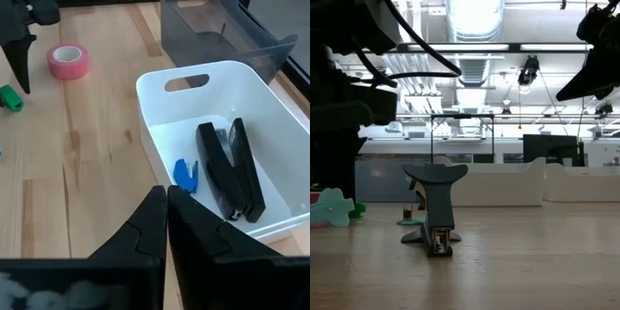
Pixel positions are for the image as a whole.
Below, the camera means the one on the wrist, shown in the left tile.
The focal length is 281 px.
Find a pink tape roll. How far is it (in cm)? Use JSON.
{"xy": [68, 59], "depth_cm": 43.5}
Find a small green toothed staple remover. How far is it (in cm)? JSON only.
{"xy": [8, 97], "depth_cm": 36.9}
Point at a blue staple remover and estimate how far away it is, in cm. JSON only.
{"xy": [186, 175], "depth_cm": 29.9}
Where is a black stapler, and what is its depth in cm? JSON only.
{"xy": [228, 168], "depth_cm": 28.9}
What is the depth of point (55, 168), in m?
0.321
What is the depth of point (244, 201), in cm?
27.3
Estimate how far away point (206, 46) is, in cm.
35.8
